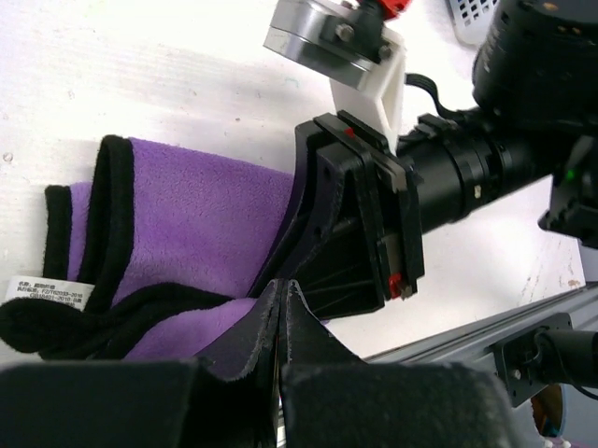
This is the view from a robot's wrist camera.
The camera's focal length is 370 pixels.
What depth would a depth sensor at the camera report for pixel x=407, y=119?
1. 371 mm
2. 767 mm
1
Tell me how far into the scene pixel x=173, y=371 sits, measured from the camera.
1. 21 mm
2. 33 mm
3. 52 mm
2
Measure the straight-line distance from pixel x=84, y=127 to pixel x=174, y=114.
1. 100 mm
2. 52 mm
3. 27 mm
2
Of pixel x=363, y=159 and pixel x=84, y=127, which has the smaller depth?
1. pixel x=363, y=159
2. pixel x=84, y=127
1
Give the depth of pixel x=192, y=183 relative to the camera.
1. 147 mm
2. 206 mm
2
Based on this photo, what's the distance between pixel x=315, y=45 and pixel x=407, y=119?
1. 261 mm
2. 129 mm
3. 63 mm
1
What's the depth to pixel x=315, y=45?
1. 134 mm
2. 92 mm
1
